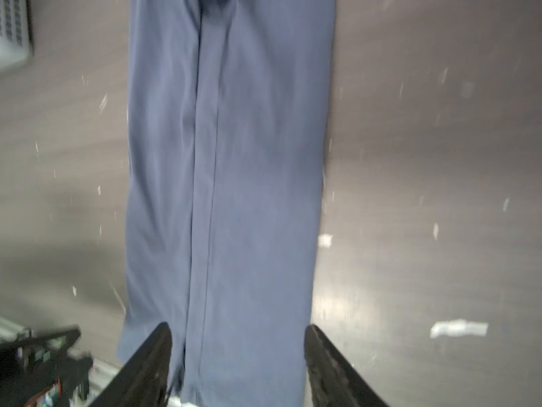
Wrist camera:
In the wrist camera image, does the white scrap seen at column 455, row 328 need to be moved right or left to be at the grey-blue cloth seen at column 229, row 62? left
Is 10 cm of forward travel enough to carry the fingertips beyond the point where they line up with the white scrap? yes
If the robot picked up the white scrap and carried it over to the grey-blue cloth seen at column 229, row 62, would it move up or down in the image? up
